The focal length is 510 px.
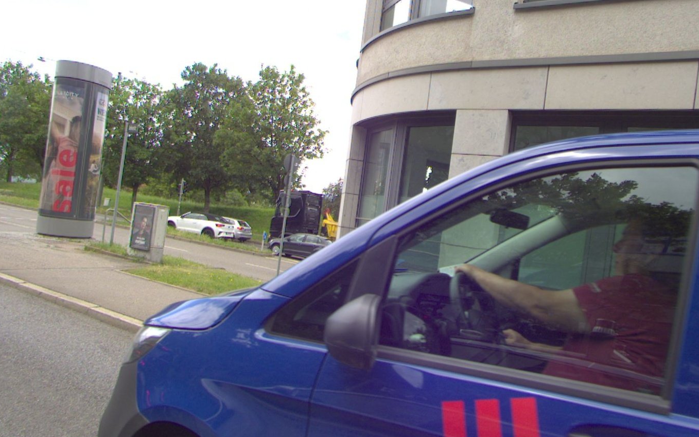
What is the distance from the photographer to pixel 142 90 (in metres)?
39.0

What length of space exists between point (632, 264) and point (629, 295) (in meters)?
0.15

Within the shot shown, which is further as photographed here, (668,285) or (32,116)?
(32,116)

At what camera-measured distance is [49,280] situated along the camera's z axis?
7627 millimetres

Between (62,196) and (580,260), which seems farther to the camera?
(62,196)

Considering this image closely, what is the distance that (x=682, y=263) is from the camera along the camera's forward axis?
4.91 feet

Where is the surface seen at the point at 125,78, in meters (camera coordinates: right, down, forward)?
(-17.33, -10.46, 40.27)

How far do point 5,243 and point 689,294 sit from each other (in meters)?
13.6

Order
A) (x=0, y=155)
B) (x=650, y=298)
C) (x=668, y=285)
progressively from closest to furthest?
1. (x=650, y=298)
2. (x=668, y=285)
3. (x=0, y=155)

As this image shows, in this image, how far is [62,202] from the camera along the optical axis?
574 inches

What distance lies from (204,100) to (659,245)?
4402 centimetres

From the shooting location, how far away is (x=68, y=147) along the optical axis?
576 inches

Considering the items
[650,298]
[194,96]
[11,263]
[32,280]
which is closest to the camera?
[650,298]

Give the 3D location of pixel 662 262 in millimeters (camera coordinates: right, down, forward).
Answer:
(958, 130, 1518)

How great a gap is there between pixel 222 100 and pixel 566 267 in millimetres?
48535

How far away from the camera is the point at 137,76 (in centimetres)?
3848

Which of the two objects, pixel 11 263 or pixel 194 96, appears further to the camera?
pixel 194 96

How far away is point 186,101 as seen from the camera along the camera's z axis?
41213 millimetres

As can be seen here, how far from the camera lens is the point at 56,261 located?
9.50 meters

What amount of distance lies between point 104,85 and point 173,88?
93.5 ft

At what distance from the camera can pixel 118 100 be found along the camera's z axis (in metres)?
37.4

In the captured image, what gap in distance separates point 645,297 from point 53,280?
8098 mm

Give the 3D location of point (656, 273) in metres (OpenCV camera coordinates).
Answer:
(0.93, 0.16, 1.51)
